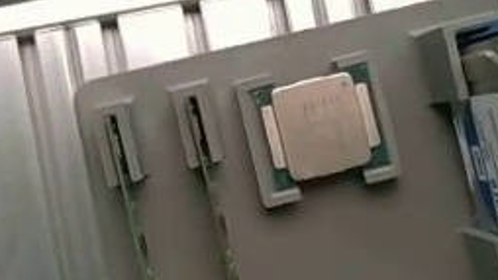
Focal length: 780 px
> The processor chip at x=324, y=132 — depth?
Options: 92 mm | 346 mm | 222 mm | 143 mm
346 mm
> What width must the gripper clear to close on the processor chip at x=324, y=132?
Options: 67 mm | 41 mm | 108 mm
41 mm
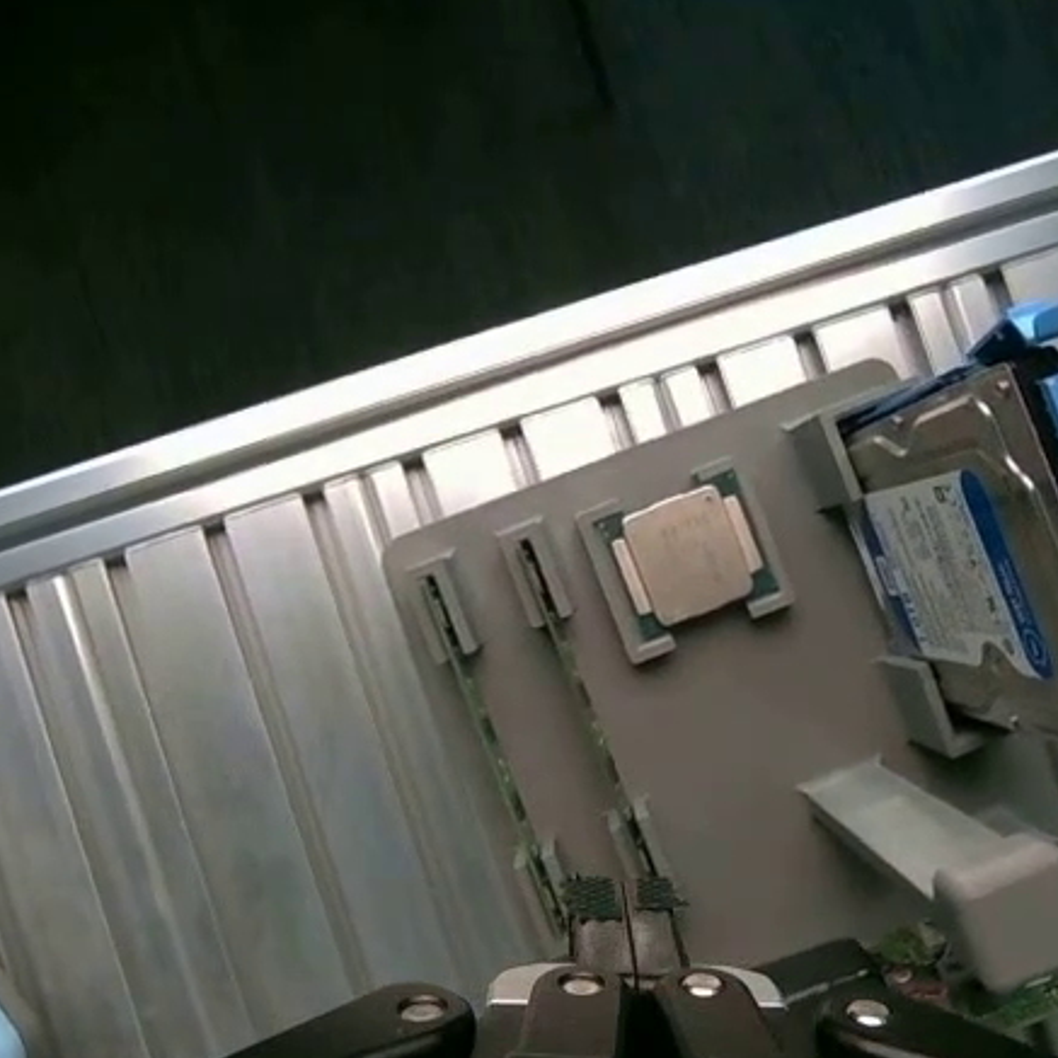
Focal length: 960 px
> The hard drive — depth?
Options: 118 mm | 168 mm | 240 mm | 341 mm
240 mm
